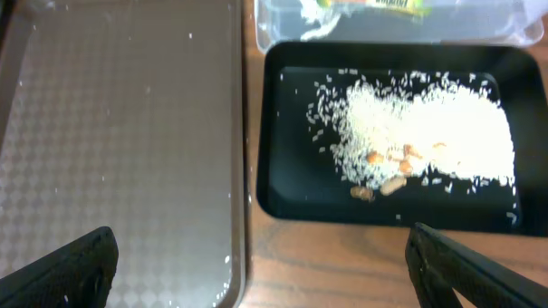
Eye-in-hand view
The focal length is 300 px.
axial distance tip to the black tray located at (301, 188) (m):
0.188
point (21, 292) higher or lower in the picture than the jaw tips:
lower
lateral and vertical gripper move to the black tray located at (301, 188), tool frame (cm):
right 4.6 and down 9.9
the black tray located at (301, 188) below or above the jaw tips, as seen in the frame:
above
